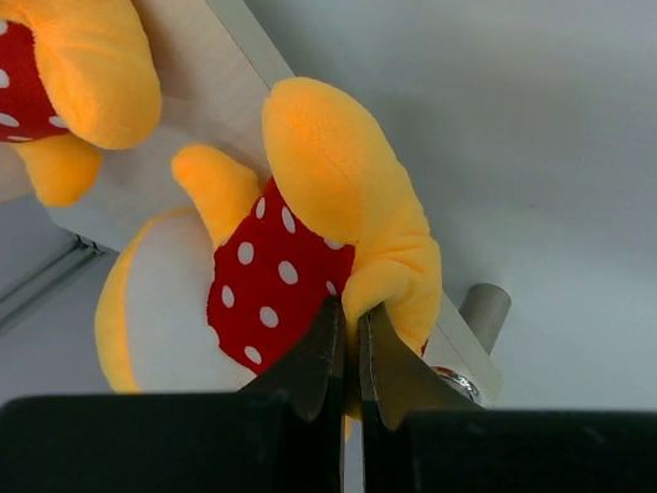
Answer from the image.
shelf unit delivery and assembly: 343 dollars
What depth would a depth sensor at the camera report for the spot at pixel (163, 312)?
approximately 19 cm
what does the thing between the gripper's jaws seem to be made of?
soft plush fabric
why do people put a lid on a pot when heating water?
A lid traps heat and steam, so the water boils faster.
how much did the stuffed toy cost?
can't tell from the photo
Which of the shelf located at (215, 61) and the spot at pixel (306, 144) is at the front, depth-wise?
the spot at pixel (306, 144)
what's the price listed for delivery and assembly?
It's listed at 343 dollars.
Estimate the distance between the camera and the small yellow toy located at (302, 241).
approximately 15 cm
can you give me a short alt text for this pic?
A black gripper holds a yellow plush toy with a polka dot outfit, with part of a similar toy nearby.
